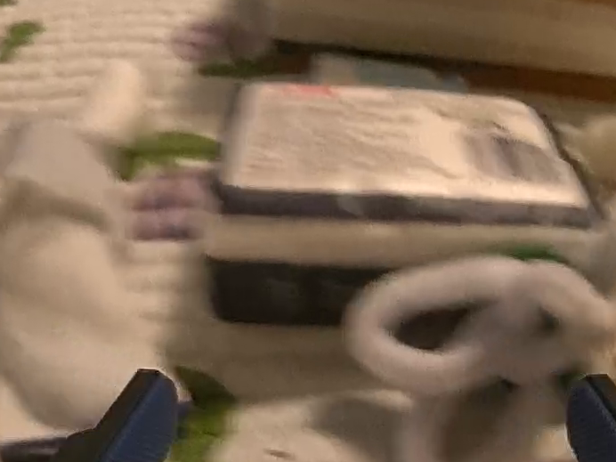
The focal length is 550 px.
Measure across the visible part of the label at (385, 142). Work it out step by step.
True size ≈ 10.3 cm
Opposite edges: (231, 135), (560, 152)
Size in pixels = √((560 - 231)² + (152 - 135)²) = 329 px
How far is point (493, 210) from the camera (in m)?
0.145
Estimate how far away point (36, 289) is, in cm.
13.8
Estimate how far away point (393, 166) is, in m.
0.151
